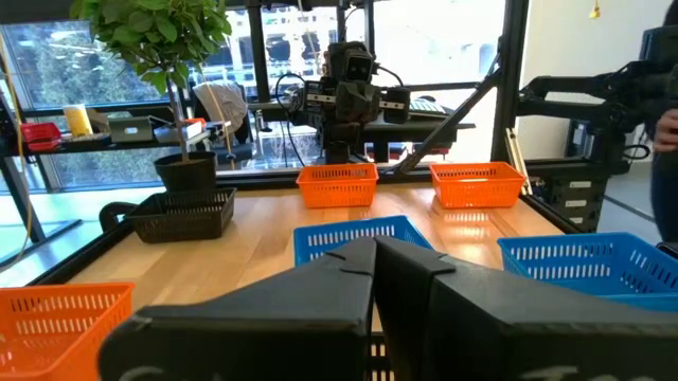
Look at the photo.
point (11, 235) further from lens than point (626, 240)
Return a boolean.
=> True
how far is point (559, 194) from point (53, 108) in real life
Use m.
=> Measured point to point, point (53, 108) and point (559, 194) are 3.992 meters apart.
Please determine how far apart point (512, 56) and point (626, 240) are. Use m.
=> A string stretched from point (512, 56) to point (626, 240) would measure 0.445 meters.
How far away from the viewer does point (284, 231) sit? Use m.
=> The distance from the camera to point (284, 231) is 0.593 meters.
Compute the depth of point (512, 56) in camera coordinates. Use m.
=> The camera depth at point (512, 56) is 0.690 meters.
From the camera's point of view, is point (53, 108) or point (559, 194) farther away?
=> Between point (559, 194) and point (53, 108), the greater distance from the camera belongs to point (53, 108).
